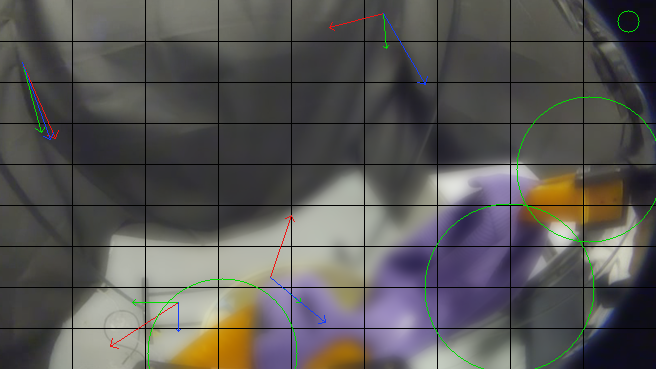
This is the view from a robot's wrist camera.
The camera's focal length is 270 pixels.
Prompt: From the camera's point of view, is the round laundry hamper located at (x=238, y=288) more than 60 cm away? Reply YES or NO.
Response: NO

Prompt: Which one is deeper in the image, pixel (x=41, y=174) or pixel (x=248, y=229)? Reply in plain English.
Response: Pixel (x=248, y=229) sits farther back.

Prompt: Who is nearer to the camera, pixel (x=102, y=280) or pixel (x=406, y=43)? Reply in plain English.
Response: I'd say pixel (x=102, y=280).

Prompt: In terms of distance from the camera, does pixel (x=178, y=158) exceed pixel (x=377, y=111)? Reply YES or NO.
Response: NO

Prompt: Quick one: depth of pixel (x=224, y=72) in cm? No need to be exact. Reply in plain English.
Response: The depth is 72 cm.

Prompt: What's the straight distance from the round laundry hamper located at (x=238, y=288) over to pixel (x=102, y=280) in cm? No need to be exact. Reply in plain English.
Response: It comes to 43 cm.

